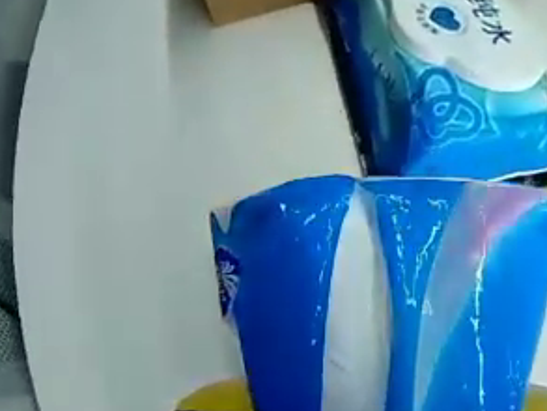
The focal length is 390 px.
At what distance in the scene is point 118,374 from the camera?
195 mm

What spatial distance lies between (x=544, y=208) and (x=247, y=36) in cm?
21.4

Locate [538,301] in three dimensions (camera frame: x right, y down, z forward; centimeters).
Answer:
(5.4, 2.1, 6.7)

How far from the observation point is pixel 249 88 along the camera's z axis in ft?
0.75

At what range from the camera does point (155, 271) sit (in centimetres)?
20.6

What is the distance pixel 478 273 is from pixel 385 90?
4.74 inches

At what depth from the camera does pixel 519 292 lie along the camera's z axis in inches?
2.65

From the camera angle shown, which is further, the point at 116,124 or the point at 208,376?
the point at 116,124

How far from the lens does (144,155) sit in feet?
0.74

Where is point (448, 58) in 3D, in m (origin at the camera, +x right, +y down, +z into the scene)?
(0.068, -0.060, 0.140)

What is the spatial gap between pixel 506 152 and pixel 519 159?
1.2 centimetres

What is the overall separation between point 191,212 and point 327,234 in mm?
142

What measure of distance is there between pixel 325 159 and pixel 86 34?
219 millimetres

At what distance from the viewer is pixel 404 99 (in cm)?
15.4

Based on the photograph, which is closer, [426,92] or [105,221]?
[426,92]

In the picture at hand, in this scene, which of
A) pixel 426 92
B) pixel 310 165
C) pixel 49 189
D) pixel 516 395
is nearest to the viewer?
pixel 516 395

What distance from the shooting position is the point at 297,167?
0.21 meters

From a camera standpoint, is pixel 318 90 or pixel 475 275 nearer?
pixel 475 275

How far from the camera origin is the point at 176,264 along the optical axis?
0.20 meters

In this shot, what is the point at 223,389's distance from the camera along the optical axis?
0.09 meters

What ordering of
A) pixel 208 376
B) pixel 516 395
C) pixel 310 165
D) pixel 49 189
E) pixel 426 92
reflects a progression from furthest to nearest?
pixel 49 189
pixel 310 165
pixel 208 376
pixel 426 92
pixel 516 395

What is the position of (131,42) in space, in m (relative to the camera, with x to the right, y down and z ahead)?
(-0.109, -0.112, 0.255)

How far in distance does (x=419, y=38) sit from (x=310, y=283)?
0.12 m
